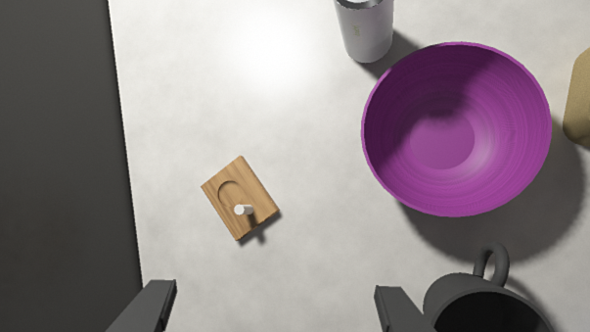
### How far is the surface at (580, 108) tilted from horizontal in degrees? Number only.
90

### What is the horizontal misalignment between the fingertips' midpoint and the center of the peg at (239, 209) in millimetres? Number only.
121

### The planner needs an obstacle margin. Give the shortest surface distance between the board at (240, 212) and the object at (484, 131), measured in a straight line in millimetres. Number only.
121

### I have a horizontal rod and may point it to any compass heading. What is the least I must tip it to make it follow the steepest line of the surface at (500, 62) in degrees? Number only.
79

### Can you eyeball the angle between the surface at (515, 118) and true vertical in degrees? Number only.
34

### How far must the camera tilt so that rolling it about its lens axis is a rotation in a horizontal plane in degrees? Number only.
14

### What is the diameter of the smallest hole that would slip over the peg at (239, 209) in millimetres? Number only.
11

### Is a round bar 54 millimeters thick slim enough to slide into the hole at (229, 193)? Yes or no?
No.

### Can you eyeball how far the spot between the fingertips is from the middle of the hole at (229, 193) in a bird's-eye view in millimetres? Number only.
149

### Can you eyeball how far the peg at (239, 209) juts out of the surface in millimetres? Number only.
34

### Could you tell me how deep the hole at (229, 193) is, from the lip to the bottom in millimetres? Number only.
4

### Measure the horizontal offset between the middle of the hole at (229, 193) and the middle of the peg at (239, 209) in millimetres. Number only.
31

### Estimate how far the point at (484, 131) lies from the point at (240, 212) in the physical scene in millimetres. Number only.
268

